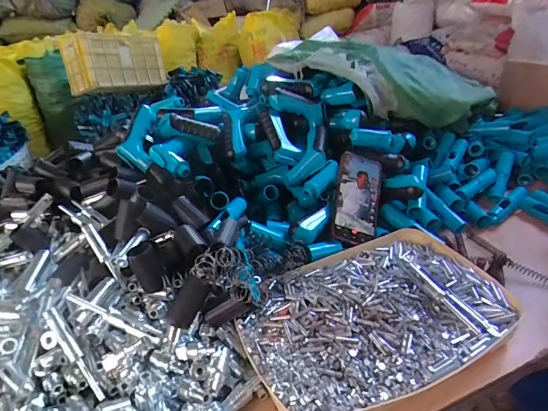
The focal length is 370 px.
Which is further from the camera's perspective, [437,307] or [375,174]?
[375,174]

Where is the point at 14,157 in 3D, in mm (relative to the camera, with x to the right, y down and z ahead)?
(-1672, -310, 2378)

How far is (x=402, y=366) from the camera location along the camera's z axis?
41.6cm

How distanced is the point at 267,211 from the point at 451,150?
0.427m

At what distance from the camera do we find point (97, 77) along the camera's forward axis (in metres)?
2.259

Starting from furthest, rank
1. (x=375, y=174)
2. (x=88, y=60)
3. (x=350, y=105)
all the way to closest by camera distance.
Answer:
(x=88, y=60), (x=350, y=105), (x=375, y=174)

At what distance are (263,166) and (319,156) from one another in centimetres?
15.6

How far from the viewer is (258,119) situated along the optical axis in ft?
2.437

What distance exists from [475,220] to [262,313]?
49.4 centimetres

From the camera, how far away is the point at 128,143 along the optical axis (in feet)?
2.306

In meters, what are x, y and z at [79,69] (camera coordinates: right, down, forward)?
(-1.203, -0.843, 2.287)

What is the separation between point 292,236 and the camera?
590 mm

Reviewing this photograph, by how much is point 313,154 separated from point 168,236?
11.46 inches

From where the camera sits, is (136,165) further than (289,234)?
Yes

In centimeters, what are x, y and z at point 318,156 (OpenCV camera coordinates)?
(7.9, -8.8, 65.8)

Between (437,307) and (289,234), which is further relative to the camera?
(289,234)

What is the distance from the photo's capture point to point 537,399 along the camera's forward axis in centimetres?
72.2

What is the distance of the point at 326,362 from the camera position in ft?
1.362

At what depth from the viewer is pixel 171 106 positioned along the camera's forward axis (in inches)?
32.20

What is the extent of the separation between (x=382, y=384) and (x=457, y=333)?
0.425 ft

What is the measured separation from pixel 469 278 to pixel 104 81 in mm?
2378

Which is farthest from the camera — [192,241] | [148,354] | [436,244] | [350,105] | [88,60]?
[88,60]

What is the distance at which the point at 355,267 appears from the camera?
1.883ft
